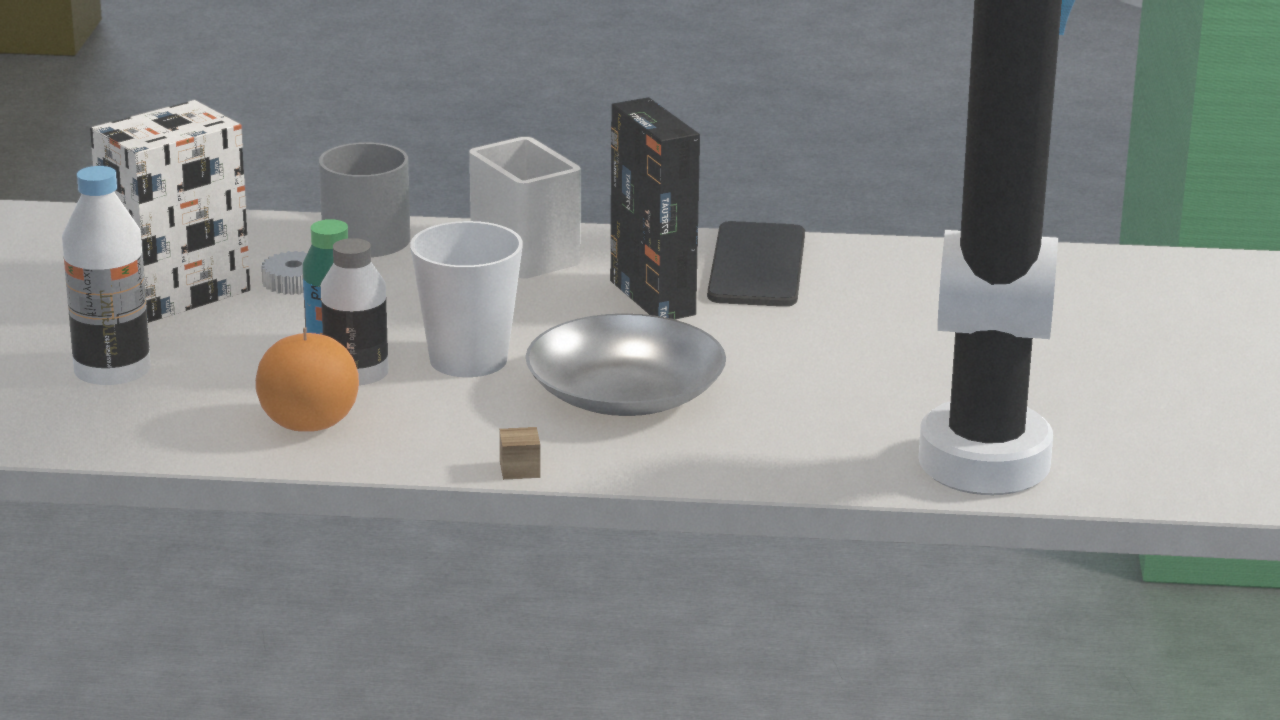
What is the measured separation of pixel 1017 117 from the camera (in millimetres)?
1933

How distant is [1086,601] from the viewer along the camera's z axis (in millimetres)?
3296

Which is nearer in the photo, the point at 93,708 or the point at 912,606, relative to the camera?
the point at 93,708

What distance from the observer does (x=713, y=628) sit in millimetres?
3234

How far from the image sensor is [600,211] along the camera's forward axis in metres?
4.31

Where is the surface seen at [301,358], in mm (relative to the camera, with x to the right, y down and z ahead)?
(-259, -1, 2142)

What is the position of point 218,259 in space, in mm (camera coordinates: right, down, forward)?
(-357, -85, 2375)

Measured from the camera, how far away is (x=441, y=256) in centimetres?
228.8

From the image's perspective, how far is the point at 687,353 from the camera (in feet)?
7.46

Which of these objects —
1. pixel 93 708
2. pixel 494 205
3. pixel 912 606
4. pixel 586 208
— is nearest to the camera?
pixel 494 205

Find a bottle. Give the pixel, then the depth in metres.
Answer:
[105,284], 2.209 metres

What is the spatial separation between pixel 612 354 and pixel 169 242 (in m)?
0.38

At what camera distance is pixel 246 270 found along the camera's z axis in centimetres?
239.8

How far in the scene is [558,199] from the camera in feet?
7.95

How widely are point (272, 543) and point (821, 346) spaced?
1.25 m

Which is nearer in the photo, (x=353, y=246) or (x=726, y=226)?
(x=353, y=246)

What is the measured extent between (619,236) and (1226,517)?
598 mm

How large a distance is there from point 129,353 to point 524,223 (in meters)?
0.37
